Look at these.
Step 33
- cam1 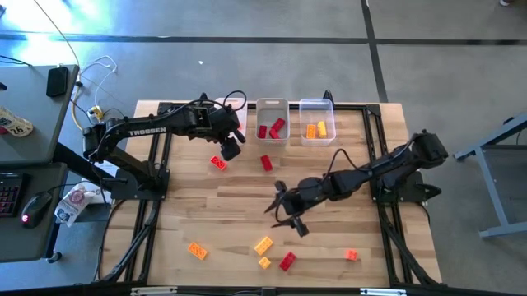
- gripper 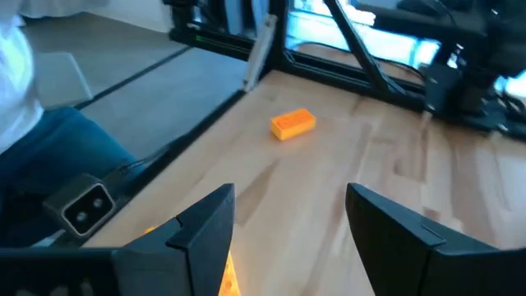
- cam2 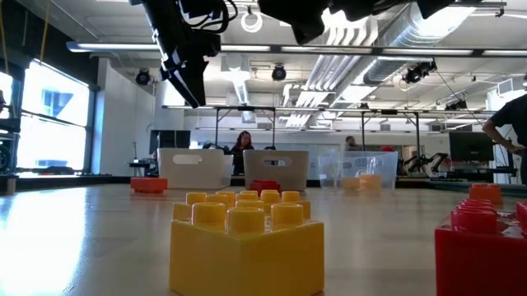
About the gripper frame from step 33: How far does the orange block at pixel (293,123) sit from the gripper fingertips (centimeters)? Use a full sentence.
From the fingertips, the distance to the orange block at pixel (293,123) comes to 30cm.

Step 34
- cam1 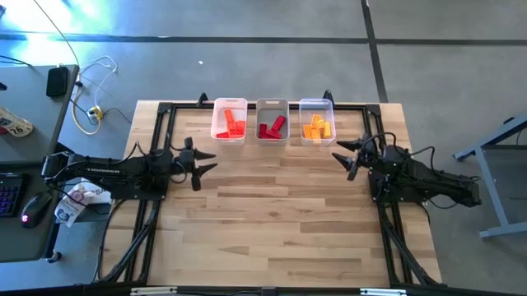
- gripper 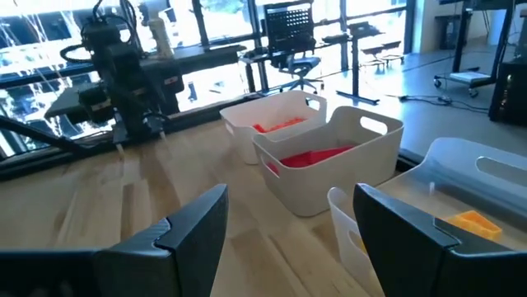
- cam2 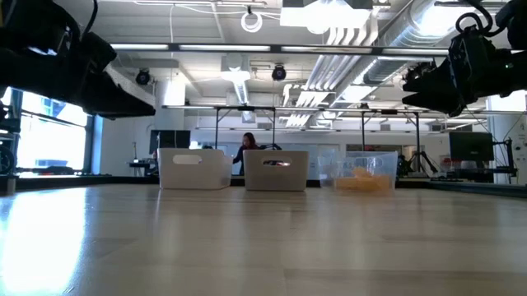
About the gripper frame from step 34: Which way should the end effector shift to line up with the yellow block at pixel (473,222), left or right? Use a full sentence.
For alignment with the yellow block at pixel (473,222), the direction of travel is right.

